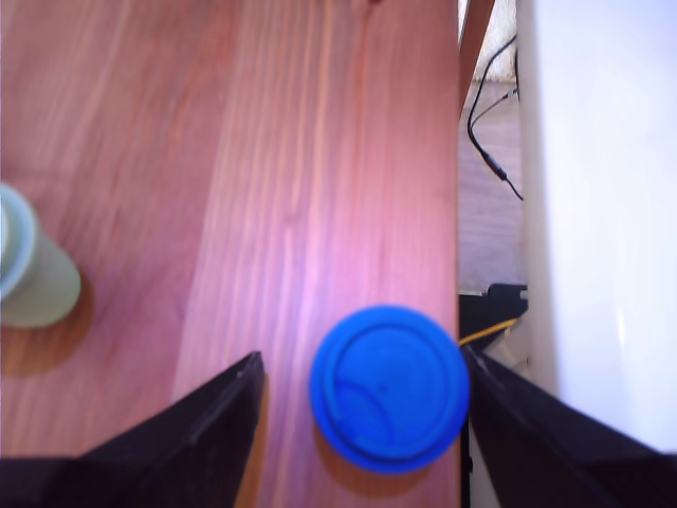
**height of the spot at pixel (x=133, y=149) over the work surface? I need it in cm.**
0.0 cm.

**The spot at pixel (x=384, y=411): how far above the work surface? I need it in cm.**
4.1 cm.

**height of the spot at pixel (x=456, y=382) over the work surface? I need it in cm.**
4.1 cm.

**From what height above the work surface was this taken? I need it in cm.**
15.0 cm.

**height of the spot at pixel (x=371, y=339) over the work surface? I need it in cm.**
4.0 cm.

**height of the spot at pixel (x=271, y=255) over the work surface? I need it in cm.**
0.0 cm.

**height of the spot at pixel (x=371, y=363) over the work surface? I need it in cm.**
4.1 cm.

